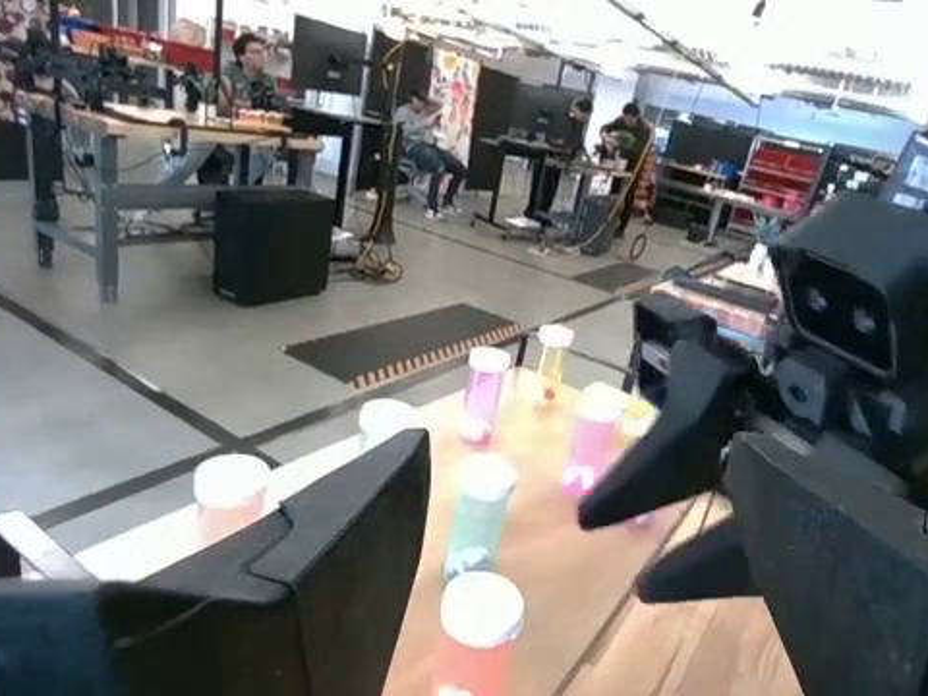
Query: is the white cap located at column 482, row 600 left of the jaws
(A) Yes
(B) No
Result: A
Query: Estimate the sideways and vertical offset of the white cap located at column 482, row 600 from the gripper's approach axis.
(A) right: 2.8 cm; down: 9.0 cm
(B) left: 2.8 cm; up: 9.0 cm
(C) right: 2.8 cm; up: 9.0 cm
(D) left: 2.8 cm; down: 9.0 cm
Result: D
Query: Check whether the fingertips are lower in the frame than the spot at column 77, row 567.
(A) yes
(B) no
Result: B
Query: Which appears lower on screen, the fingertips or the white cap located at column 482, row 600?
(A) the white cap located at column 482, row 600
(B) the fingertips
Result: A
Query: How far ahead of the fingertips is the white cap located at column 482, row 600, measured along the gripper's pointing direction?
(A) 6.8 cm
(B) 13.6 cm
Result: A
